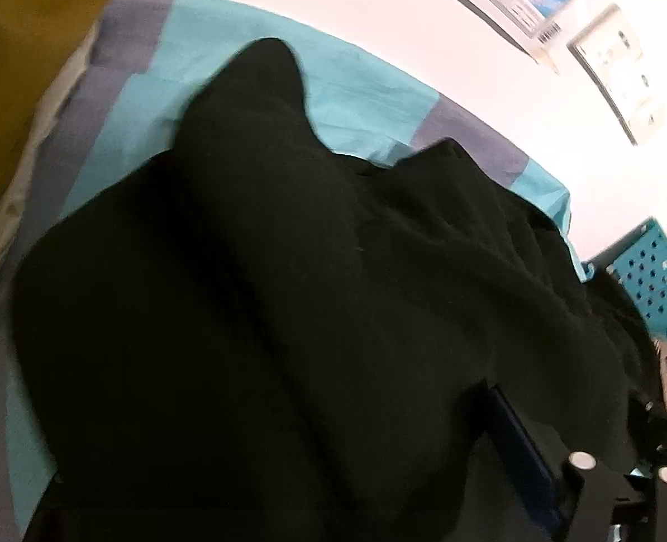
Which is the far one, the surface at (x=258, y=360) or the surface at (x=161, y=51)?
surface at (x=161, y=51)
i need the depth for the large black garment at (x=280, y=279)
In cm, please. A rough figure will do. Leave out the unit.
9
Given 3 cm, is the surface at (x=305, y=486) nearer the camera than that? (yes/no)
No.
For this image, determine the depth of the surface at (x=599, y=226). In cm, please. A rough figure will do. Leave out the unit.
54
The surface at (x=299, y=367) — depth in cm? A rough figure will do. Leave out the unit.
9
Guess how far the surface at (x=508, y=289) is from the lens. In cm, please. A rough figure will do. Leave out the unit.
13
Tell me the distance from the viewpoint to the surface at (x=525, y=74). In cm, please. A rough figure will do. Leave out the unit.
28
